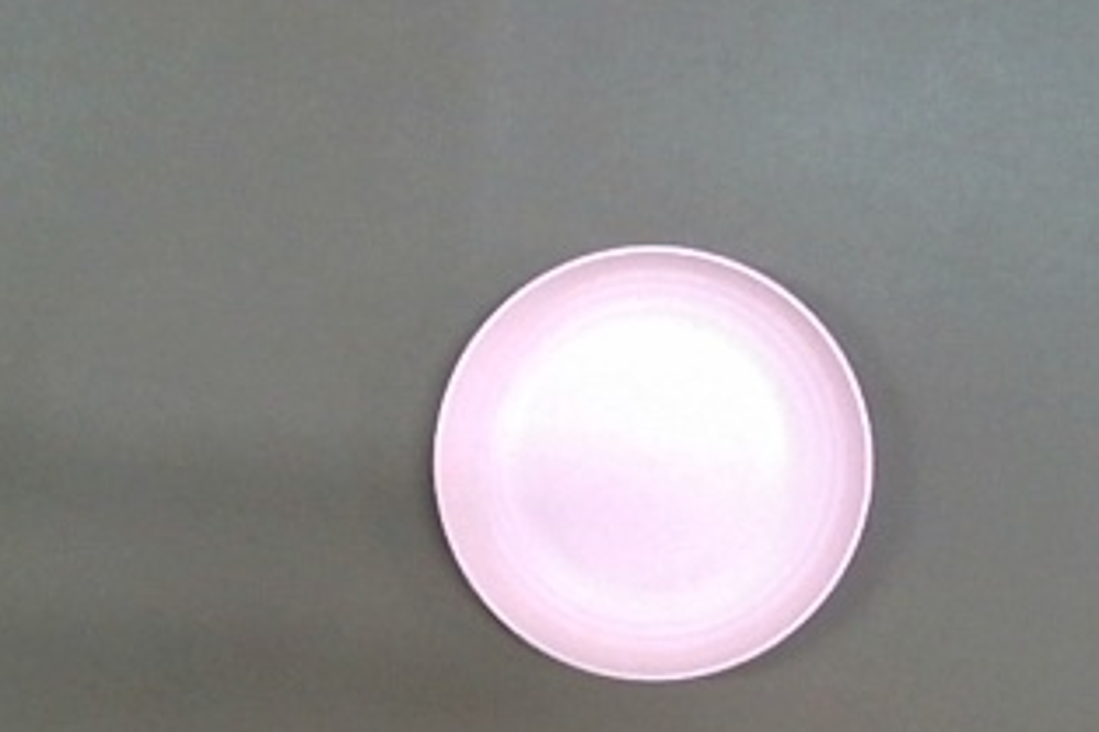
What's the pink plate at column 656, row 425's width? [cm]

about 19.4 cm

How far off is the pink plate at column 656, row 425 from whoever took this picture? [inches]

about 24.2 in

